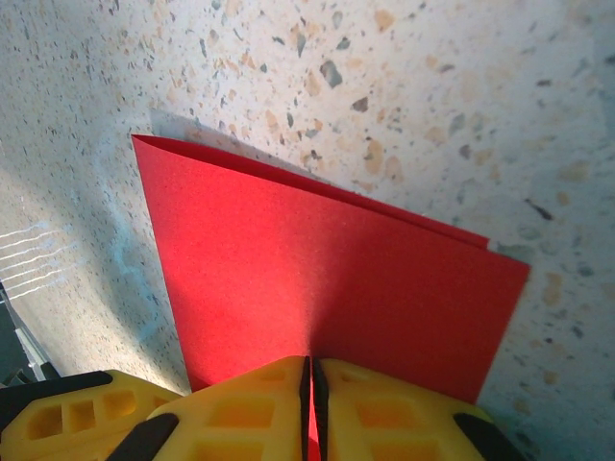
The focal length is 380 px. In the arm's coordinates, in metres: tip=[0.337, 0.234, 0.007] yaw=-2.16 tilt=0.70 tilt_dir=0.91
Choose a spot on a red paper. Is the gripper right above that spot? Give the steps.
Red paper: at (281, 269)
Where the gripper would land: (317, 371)
Gap right in the image ≈ -0.008 m
Gap up in the image ≈ 0.028 m
Image right, in the arm's axes = (cos(yaw), sin(yaw)) = (cos(-2.16), sin(-2.16)) = (-0.556, -0.831)
Image up, in the arm's axes = (-sin(yaw), cos(yaw)) = (0.831, -0.556)
Move = gap right × image right + gap up × image up = -0.008 × (-0.556, -0.831) + 0.028 × (0.831, -0.556) = (0.028, -0.009) m
Target = tip + move = (0.337, 0.234) + (0.028, -0.009) = (0.365, 0.225) m
Length of the move = √(0.028² + (-0.009)²) = 0.029 m
Lined up (within 0.02 m)? 0.029 ≥ 0.02, so no
